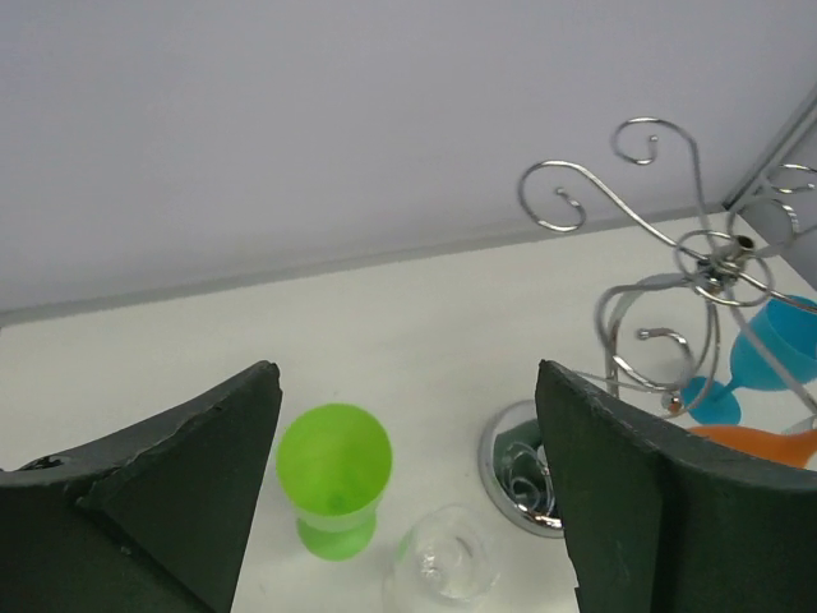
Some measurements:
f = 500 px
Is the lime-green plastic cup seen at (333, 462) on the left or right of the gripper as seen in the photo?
In this image, the lime-green plastic cup seen at (333, 462) sits on the gripper's left.
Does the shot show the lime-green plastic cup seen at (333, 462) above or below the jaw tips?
In the shot, the lime-green plastic cup seen at (333, 462) is below the jaw tips.
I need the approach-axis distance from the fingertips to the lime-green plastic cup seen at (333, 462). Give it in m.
To be level with the lime-green plastic cup seen at (333, 462), the gripper must still advance 0.091 m.
